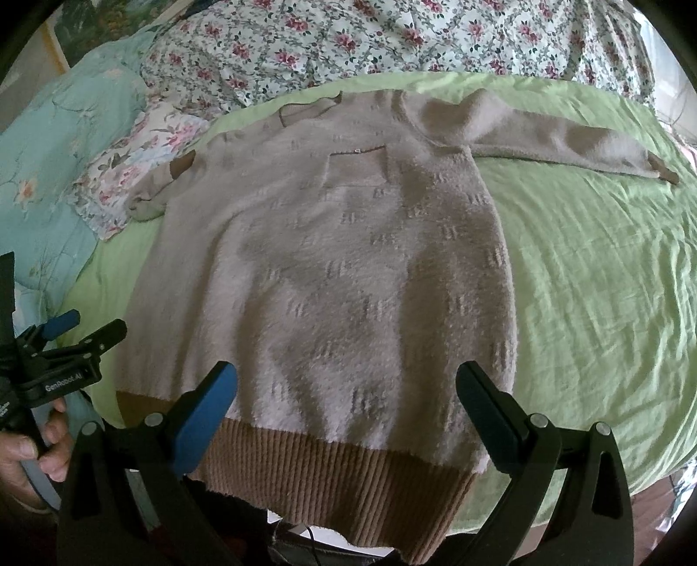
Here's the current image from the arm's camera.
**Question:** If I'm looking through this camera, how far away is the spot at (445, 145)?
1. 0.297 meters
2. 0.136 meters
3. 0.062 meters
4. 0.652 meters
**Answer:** 1

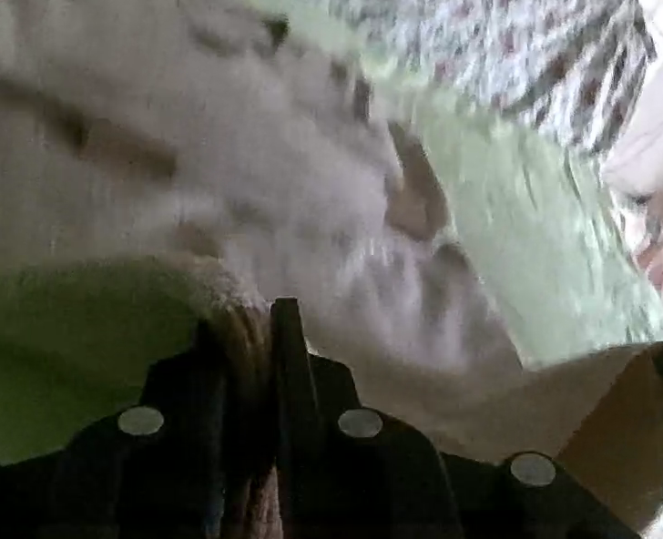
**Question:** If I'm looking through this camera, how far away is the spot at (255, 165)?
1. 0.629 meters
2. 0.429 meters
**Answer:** 2

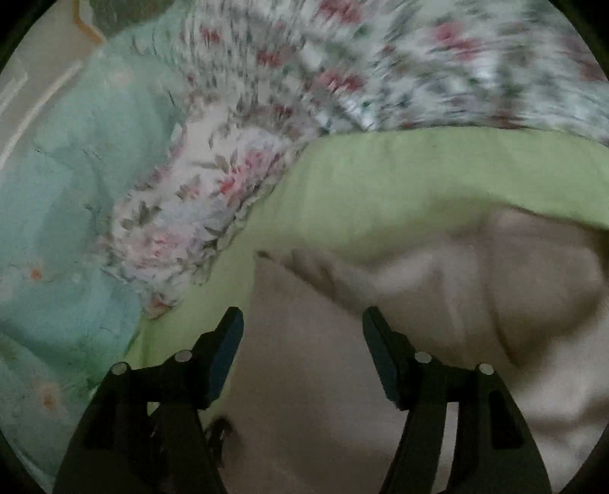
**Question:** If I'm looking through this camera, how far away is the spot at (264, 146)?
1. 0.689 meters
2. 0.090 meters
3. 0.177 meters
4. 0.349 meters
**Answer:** 4

